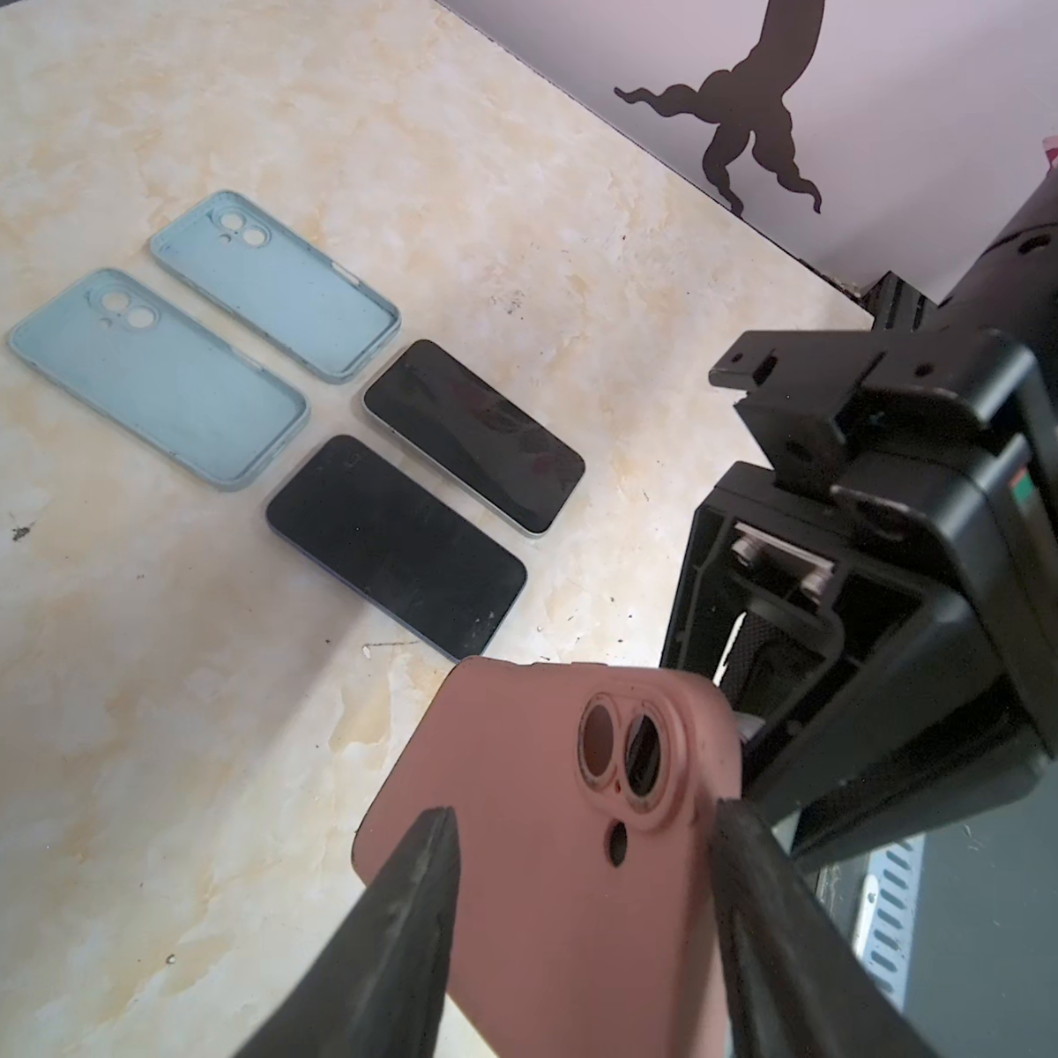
**Question:** Should someone behind the camera, looking the same way, grab the bare dark-screened phone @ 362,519 with their left or right hand to avoid reaching across their body?
**Answer:** left

**Question:** Would the horizontal pixel coordinate of the centre be larger than that of the phone case @ 257,270?
**Answer:** yes

**Question:** If this photo were rotated 90 degrees clockwise, would the phone case @ 257,270 end up nearer the bottom or top?
**Answer:** top

